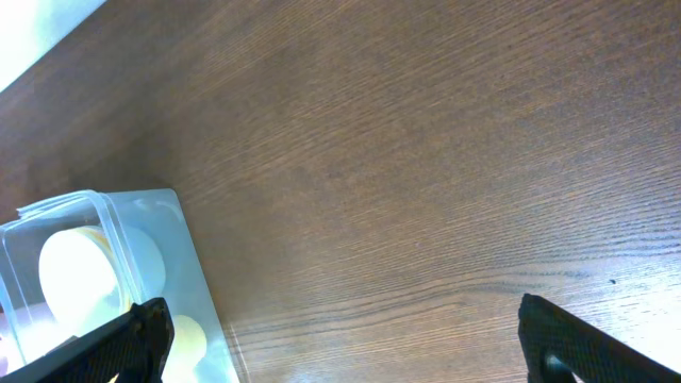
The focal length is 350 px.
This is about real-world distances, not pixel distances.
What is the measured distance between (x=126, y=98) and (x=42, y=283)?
0.727 feet

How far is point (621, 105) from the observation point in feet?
0.79

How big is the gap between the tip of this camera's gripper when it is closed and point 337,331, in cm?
26.8

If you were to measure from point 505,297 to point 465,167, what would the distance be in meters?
0.11

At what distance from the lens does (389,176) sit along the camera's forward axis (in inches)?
11.92

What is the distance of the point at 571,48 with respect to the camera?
24.7cm

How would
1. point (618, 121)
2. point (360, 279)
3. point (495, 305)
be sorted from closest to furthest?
point (618, 121), point (495, 305), point (360, 279)

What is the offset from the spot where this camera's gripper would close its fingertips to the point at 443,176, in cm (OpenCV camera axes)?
(8.9, -4.7, 19.4)

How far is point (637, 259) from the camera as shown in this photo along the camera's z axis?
0.826 ft

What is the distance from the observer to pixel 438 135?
0.28m

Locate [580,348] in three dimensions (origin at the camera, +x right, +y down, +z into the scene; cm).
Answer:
(4.8, 3.1, 6.8)

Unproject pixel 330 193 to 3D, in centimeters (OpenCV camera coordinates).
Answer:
(-0.7, 0.3, 32.3)

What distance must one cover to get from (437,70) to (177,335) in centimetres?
34.4

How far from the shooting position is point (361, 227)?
12.52 inches

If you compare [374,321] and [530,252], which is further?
[374,321]

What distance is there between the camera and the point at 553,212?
26.5 cm

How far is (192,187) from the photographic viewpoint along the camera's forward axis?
1.230 feet

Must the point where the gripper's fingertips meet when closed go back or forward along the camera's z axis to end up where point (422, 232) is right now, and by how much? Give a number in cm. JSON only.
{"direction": "forward", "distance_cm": 20.6}

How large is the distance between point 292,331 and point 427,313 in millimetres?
142

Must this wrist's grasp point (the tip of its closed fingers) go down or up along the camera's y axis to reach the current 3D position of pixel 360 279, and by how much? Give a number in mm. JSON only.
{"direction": "down", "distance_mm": 49}

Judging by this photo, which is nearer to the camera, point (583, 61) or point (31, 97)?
point (583, 61)

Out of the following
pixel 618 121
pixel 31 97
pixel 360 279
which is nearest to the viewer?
pixel 618 121

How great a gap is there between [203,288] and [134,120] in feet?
0.67

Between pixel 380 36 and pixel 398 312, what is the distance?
244mm

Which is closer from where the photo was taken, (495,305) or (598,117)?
(598,117)

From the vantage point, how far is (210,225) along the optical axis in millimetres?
374

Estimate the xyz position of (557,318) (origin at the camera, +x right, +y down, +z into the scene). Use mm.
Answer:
(48, 28, 75)
